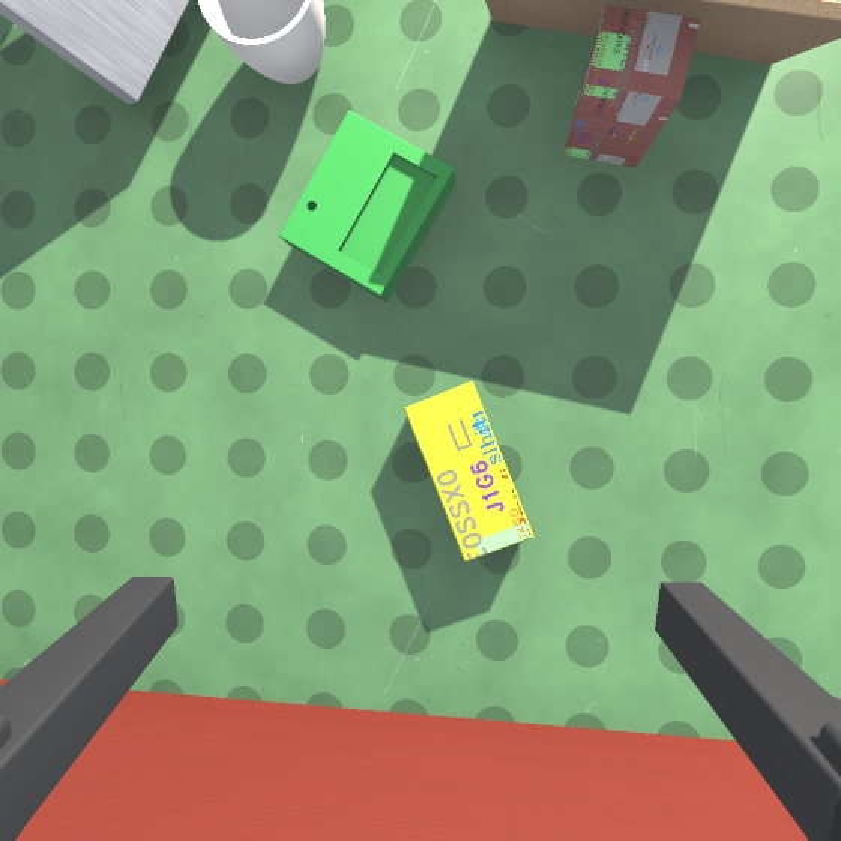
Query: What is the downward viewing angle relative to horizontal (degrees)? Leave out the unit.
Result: 83
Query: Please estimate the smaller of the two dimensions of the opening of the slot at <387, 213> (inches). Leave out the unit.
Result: 1
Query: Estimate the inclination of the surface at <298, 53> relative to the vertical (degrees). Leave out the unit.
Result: 9
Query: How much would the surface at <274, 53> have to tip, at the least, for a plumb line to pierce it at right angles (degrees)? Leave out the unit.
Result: 85
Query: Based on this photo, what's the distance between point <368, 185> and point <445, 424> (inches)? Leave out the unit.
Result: 6
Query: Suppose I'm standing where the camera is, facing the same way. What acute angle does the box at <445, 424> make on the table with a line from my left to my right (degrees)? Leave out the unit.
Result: 68
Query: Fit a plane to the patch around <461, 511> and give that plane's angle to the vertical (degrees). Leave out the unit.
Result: 90
